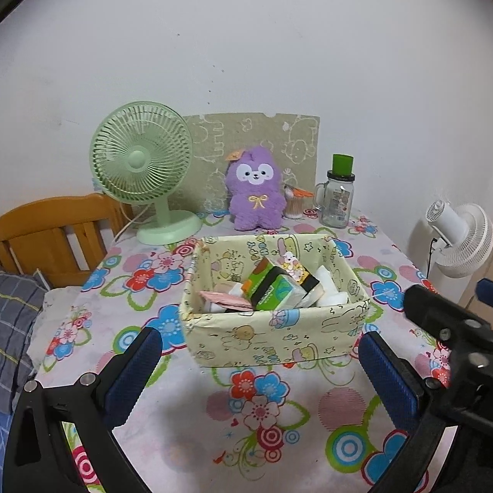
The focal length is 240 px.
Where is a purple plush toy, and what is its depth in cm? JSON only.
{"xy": [253, 176], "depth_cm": 54.6}
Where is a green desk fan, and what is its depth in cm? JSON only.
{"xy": [142, 146], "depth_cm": 35.8}
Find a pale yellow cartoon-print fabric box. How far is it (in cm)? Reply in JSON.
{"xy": [261, 337], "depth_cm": 22.8}
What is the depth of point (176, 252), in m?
0.49
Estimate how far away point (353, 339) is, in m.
0.26
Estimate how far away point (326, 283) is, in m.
0.29
